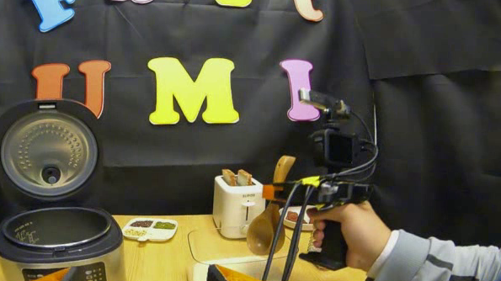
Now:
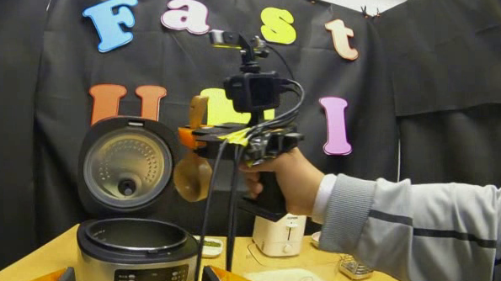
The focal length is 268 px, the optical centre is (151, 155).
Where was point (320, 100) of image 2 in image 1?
[282, 63]
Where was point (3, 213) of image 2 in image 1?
out of view
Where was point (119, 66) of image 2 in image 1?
[62, 44]
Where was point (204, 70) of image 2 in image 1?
[150, 39]
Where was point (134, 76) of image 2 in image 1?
[77, 52]
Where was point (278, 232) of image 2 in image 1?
[234, 212]
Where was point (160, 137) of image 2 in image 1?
[77, 118]
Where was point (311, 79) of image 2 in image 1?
[270, 41]
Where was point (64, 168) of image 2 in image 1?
hidden
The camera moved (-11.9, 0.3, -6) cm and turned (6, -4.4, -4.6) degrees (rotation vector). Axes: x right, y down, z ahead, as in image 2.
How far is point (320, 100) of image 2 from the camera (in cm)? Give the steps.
Match in image 1: (282, 63)
Lens distortion: too large to triangulate
Depth by eye ≈ 103.2 cm
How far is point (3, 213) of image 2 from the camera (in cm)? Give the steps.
Match in image 1: out of view, so can't triangulate
Depth by eye ≈ 91.5 cm
